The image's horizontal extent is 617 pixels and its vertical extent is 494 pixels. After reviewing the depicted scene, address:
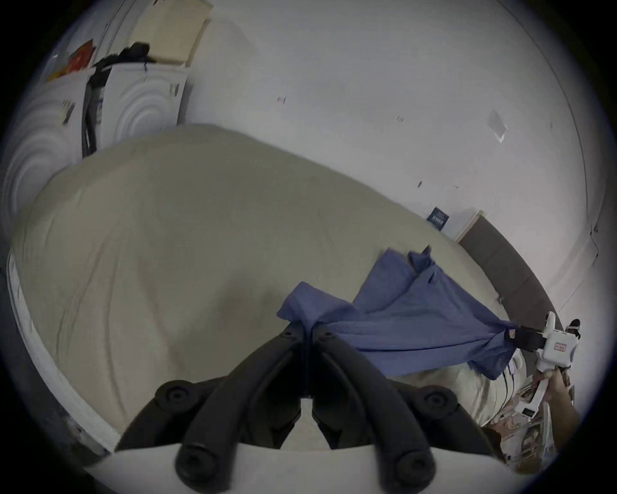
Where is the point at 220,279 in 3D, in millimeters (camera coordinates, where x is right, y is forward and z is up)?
(-113, 216, -40)

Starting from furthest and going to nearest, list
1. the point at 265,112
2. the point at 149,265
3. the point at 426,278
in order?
the point at 265,112 → the point at 426,278 → the point at 149,265

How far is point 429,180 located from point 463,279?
0.701 m

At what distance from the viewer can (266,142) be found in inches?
36.56

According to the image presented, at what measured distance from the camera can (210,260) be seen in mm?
229

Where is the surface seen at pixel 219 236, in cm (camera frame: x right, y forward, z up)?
(-14.1, 26.6, 1.7)

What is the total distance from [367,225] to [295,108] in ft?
2.579

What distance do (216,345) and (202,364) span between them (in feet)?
0.084

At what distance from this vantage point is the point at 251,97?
0.763m

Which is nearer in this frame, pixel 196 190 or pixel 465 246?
pixel 196 190

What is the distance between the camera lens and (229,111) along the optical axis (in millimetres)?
812

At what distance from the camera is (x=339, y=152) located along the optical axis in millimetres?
941

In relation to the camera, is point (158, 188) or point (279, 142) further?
point (279, 142)

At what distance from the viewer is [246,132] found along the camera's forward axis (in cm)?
89.2

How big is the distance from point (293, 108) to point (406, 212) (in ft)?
2.858

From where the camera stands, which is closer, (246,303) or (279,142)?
(246,303)

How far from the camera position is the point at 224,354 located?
6.02 inches

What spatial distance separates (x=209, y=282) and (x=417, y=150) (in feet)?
3.942

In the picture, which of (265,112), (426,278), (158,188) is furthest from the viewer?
(265,112)

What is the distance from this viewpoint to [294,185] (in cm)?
53.3

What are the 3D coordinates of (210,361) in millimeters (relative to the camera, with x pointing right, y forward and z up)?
(-98, 141, -112)

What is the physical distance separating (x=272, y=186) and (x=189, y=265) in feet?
1.081

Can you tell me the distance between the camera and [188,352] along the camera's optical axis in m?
0.136
